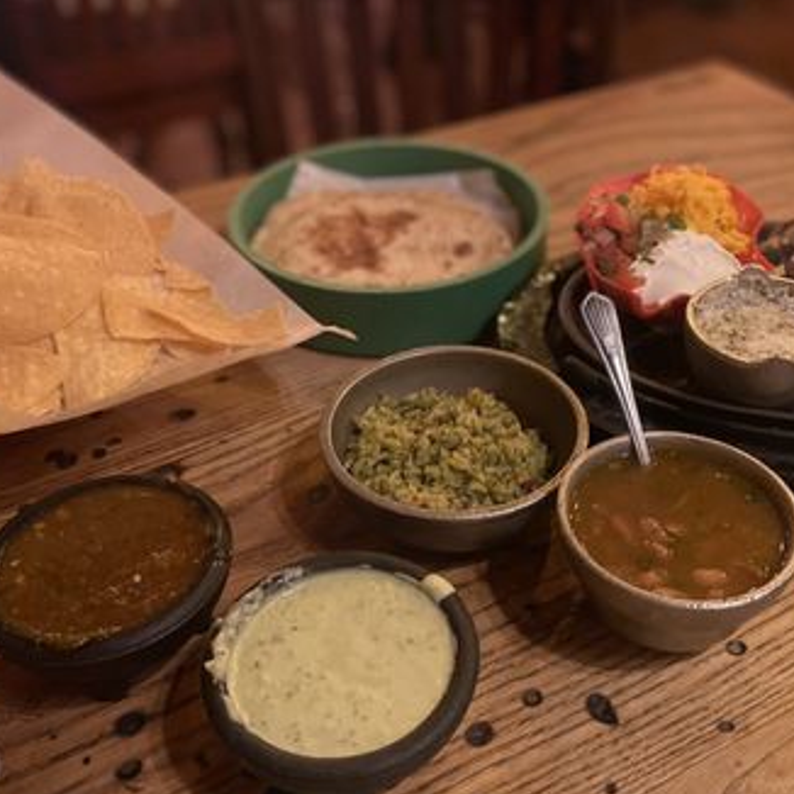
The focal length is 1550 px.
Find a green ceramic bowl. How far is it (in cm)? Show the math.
Pixel: (398, 303)
Edges: (230, 235), (537, 264)
Span in pixels = sqrt((537 - 230)**2 + (264 - 235)**2) = 308 px
Real span ~ 17.6 cm
Depth = focal length * real span / span in pixels = 1550 * 17.6 / 308 = 88.6 cm
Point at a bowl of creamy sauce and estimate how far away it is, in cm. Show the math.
Pixel: (342, 675)
Edges: (213, 722), (471, 624)
Span in pixels = sqrt((471 - 213)**2 + (722 - 624)**2) = 276 px
Real span ~ 11.6 cm
Depth = focal length * real span / span in pixels = 1550 * 11.6 / 276 = 65.1 cm
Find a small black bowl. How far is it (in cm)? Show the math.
Pixel: (368, 765)
Edges: (261, 780), (471, 617)
Span in pixels = sqrt((471 - 261)**2 + (780 - 617)**2) = 266 px
Real span ~ 10.6 cm
Depth = focal length * real span / span in pixels = 1550 * 10.6 / 266 = 61.8 cm
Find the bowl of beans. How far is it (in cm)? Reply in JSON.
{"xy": [678, 537], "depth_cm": 71.3}
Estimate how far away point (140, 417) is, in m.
0.862
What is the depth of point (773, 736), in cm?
67.9
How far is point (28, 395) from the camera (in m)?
0.788
